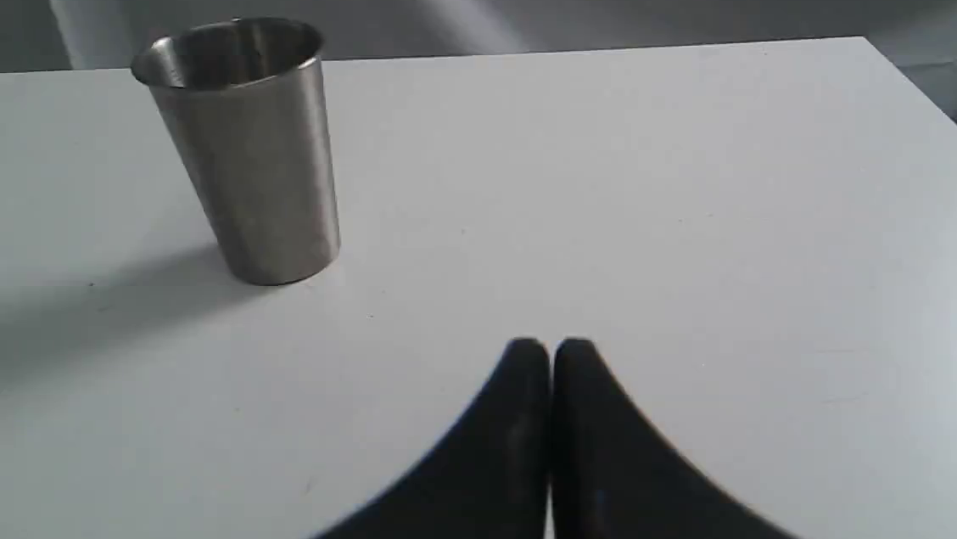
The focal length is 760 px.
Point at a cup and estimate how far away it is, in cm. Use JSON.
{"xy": [265, 126], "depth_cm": 35.5}
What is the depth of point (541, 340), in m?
0.377
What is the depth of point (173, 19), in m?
1.256
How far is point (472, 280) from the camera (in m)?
0.417
